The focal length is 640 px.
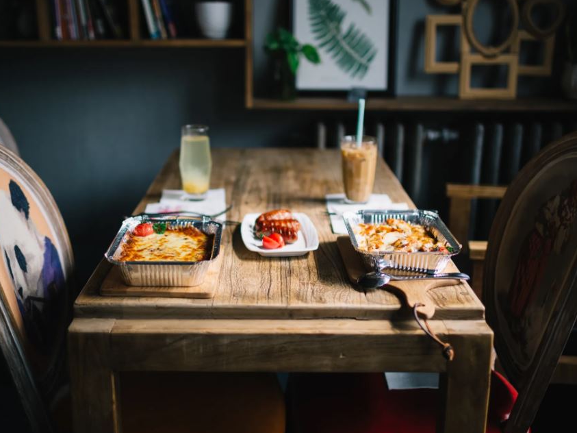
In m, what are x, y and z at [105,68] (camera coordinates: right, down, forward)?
(-0.80, -0.65, 2.79)

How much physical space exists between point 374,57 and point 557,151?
5.21 ft

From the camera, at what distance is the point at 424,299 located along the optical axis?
1.03 m

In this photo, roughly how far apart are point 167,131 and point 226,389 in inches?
69.3

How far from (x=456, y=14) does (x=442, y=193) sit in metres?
0.79

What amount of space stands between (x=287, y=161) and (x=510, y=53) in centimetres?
117

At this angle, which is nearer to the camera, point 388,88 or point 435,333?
point 435,333

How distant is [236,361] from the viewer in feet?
3.33

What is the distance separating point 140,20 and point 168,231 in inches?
63.8

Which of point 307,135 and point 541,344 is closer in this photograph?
point 541,344

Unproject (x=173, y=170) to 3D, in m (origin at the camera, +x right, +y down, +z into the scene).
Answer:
(-0.37, -0.15, 2.05)

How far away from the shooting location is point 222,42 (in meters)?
2.52

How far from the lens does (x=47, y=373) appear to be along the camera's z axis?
1237mm

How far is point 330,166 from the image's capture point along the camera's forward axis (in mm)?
2141

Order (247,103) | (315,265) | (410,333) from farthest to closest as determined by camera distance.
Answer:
(247,103), (315,265), (410,333)

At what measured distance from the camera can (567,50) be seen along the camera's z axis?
2.67 meters

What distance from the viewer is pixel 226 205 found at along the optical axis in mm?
1649

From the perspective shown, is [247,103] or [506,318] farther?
[247,103]

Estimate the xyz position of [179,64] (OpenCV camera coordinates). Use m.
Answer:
(-0.48, -0.66, 2.79)

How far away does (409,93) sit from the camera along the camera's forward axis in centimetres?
285

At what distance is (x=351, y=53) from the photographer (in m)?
2.76

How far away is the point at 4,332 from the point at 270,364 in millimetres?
455

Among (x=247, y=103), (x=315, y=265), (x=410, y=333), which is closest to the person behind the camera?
(x=410, y=333)
